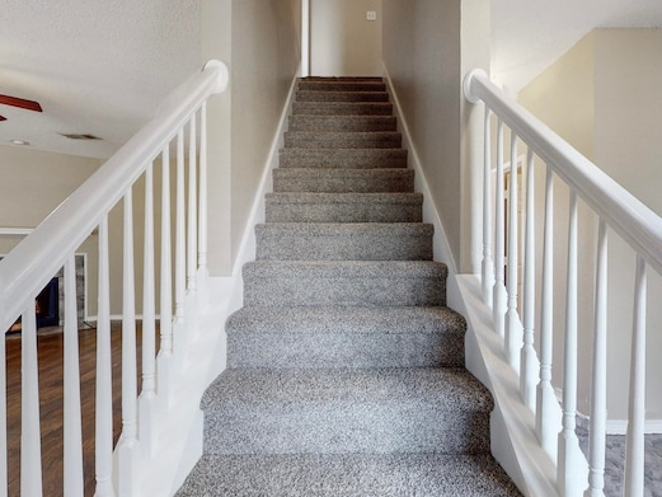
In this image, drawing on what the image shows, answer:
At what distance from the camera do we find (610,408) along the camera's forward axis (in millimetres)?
2424

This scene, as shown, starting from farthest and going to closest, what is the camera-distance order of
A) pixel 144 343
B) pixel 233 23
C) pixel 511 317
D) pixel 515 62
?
pixel 515 62
pixel 233 23
pixel 511 317
pixel 144 343

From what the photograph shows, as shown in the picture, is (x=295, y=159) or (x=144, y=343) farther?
(x=295, y=159)

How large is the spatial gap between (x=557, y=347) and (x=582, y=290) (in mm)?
543

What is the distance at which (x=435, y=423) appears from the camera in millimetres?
1101

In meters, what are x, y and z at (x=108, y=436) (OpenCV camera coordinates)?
(-0.45, 0.38, 0.79)

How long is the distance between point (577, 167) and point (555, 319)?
2300 mm

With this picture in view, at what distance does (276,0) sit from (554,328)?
2.89 metres

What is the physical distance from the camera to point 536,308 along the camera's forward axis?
277 centimetres

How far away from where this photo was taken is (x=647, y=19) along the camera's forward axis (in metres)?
2.33

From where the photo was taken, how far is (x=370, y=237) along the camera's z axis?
5.74 ft

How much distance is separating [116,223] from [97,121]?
5.46 ft

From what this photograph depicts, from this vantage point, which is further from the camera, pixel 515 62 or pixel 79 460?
pixel 515 62

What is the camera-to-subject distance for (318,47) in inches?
194

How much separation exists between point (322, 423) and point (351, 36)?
198 inches

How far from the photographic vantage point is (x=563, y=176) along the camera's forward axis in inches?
35.9

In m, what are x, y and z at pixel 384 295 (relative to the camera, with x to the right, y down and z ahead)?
(0.22, 0.19, 1.55)

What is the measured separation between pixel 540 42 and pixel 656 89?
80 centimetres

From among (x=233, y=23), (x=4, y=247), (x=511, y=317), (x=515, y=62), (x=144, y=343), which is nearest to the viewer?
(x=144, y=343)

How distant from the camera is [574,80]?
262cm

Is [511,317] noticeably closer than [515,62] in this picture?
Yes

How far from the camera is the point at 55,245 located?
2.13ft

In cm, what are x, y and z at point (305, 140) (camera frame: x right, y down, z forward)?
(-17, -73, 255)
